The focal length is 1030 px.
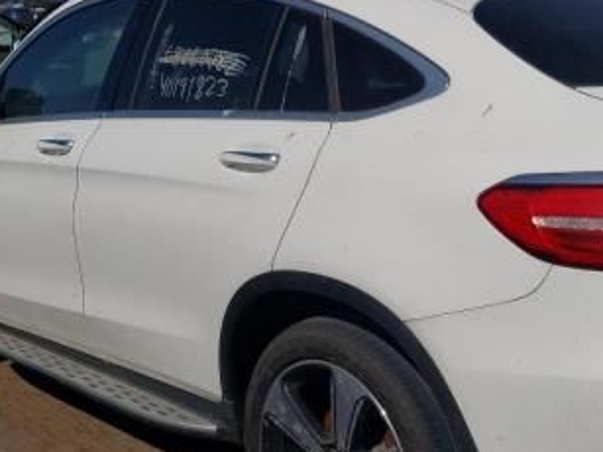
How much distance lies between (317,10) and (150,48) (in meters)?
0.80

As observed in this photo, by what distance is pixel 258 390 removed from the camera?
2.85 m

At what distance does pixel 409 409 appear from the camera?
237cm

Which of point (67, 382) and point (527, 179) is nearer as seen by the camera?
point (527, 179)

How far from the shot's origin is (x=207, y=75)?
3.20 m

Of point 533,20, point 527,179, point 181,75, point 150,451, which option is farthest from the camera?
point 150,451

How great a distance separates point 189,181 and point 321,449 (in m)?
0.86

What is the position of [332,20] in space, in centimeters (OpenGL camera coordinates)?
(9, 56, -284)

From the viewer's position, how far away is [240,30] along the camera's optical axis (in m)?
3.15

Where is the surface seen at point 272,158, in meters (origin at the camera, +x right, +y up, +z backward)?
(-0.08, 0.18, -2.77)

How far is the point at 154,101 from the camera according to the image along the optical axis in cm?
338

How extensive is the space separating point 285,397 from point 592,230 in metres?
1.07

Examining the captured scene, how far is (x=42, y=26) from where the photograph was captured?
4.13 metres

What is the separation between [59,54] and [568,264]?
254cm

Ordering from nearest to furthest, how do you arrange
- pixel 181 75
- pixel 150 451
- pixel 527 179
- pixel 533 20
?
pixel 527 179 < pixel 533 20 < pixel 181 75 < pixel 150 451

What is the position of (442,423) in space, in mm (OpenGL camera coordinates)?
(327, -458, -2353)

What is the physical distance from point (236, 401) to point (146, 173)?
751mm

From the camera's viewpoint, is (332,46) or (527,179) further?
(332,46)

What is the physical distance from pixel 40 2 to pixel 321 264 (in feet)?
59.8

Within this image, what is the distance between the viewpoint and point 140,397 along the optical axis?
338 centimetres

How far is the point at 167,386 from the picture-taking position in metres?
3.28

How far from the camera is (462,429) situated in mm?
2300
